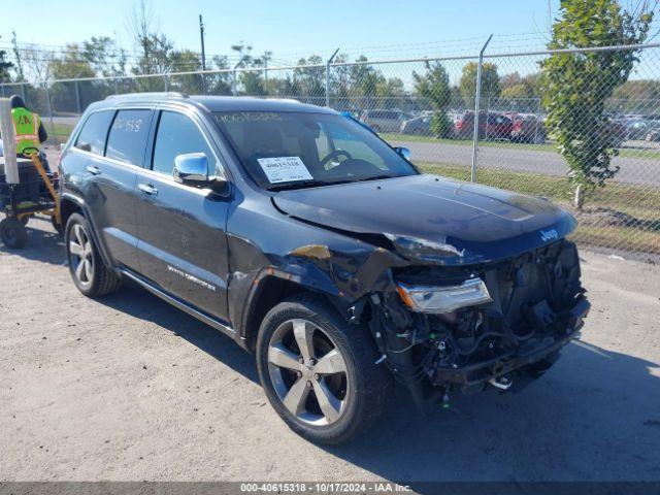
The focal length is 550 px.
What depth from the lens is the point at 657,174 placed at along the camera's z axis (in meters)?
9.16

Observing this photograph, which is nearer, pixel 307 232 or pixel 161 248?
pixel 307 232

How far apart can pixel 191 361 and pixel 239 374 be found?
0.44 metres

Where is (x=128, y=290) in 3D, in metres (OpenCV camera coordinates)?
(-2.07, 0.44, 5.63)

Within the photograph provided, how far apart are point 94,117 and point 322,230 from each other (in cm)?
347

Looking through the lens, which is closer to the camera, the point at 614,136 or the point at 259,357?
the point at 259,357

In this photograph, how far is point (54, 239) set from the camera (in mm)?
7801

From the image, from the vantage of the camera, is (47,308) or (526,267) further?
(47,308)

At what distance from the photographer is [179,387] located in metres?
3.75

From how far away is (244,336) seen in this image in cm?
343

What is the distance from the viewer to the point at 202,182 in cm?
348

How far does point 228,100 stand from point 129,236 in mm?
1375

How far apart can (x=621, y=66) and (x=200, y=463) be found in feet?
25.6

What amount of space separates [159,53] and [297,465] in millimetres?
25180

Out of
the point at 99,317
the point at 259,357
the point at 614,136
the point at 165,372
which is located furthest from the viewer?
the point at 614,136

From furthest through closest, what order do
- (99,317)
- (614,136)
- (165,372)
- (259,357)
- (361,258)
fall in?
(614,136)
(99,317)
(165,372)
(259,357)
(361,258)

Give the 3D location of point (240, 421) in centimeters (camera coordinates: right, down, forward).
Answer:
(-55, 107, 336)

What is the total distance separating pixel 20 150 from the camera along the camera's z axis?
7457 mm

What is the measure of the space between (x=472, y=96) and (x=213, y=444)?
351 inches

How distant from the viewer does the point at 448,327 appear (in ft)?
8.80

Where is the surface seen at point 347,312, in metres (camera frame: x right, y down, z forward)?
(0.09, 0.33, 2.80)

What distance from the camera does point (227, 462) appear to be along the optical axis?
2.98 m

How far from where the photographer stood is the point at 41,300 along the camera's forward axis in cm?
536
